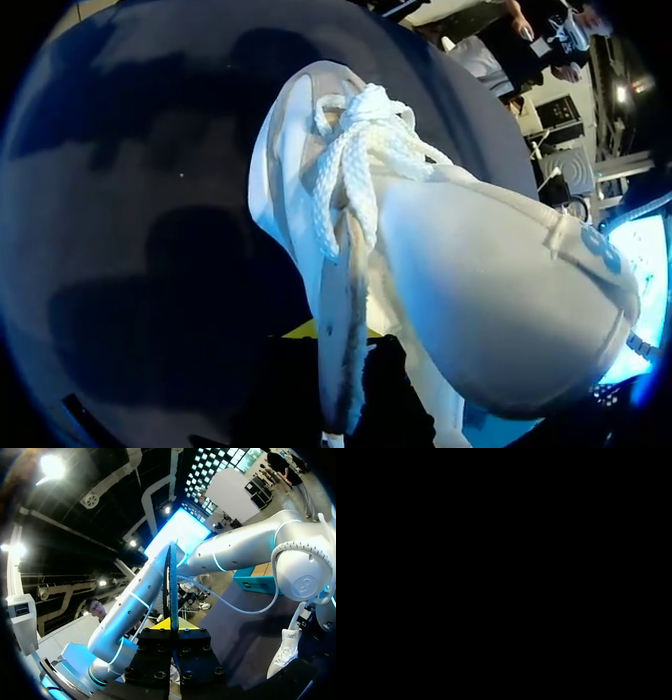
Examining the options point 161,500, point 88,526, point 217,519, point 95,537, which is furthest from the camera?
point 217,519

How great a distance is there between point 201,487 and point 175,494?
174.9cm

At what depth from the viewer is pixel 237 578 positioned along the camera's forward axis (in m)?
0.64

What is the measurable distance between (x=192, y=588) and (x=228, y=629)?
259.1cm

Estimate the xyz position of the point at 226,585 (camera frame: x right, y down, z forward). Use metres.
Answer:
(1.262, 0.200, 2.493)

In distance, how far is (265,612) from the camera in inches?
15.99

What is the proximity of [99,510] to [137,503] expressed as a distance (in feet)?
6.50

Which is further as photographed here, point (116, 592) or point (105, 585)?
point (116, 592)

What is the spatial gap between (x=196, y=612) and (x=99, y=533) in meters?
5.17

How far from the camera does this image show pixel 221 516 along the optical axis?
533.0 cm

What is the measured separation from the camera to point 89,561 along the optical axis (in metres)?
4.21

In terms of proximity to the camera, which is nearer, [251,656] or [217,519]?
[251,656]

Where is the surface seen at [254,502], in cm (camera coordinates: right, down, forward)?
(365.2, -346.0, 317.3)

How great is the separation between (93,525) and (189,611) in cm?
507.4

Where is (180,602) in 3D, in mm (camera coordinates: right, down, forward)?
(130, 667, 2844)

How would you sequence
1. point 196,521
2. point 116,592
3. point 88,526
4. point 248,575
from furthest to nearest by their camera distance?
point 116,592
point 88,526
point 196,521
point 248,575

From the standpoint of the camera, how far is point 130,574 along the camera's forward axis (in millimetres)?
6025

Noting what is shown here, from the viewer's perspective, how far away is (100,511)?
3249 mm

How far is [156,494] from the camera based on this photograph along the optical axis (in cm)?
461.1

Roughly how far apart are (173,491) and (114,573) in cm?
616.8

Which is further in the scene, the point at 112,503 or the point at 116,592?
the point at 116,592

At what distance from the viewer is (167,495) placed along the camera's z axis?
5090 millimetres

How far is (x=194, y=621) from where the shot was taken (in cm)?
261.5
